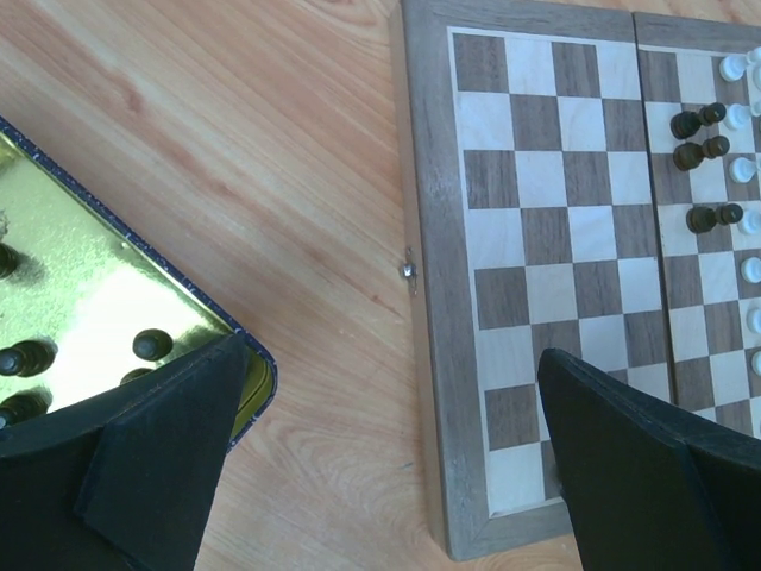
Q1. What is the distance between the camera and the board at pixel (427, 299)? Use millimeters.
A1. From where the picture was taken, the board at pixel (427, 299) is about 254 millimetres away.

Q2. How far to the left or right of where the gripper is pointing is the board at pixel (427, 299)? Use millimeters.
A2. The sideways correction needed to align the end effector with the board at pixel (427, 299) is 17 millimetres right.

